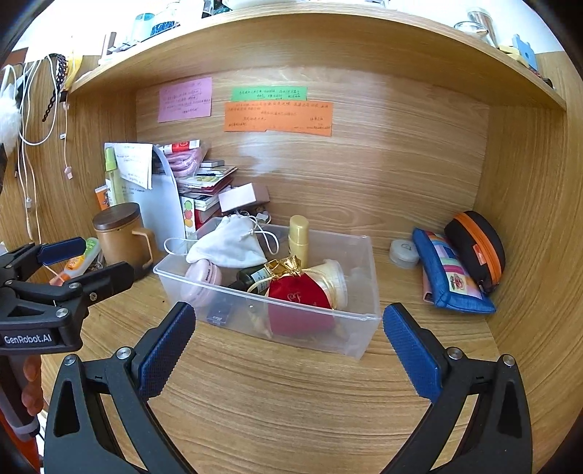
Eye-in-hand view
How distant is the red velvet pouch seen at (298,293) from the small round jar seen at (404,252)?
25.8 cm.
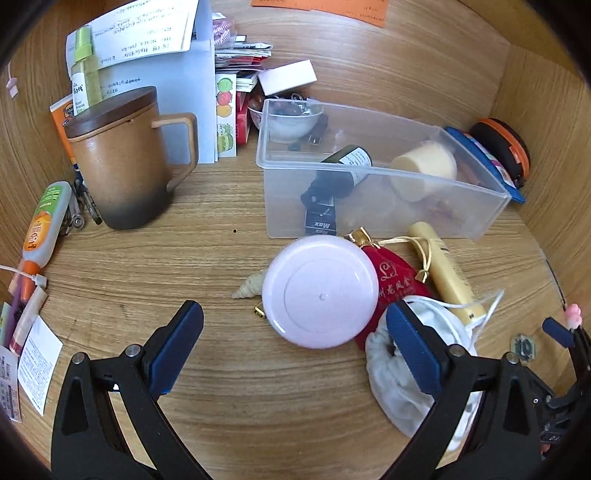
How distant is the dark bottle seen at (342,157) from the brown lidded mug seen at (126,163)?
18.8 cm.
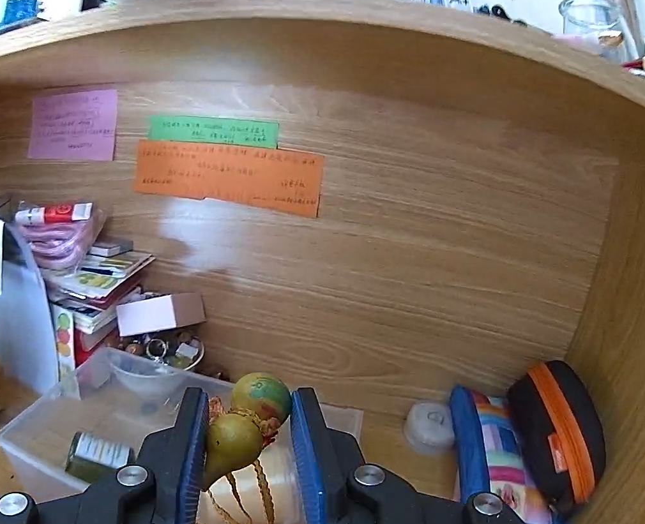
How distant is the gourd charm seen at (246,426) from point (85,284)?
31.2 cm.
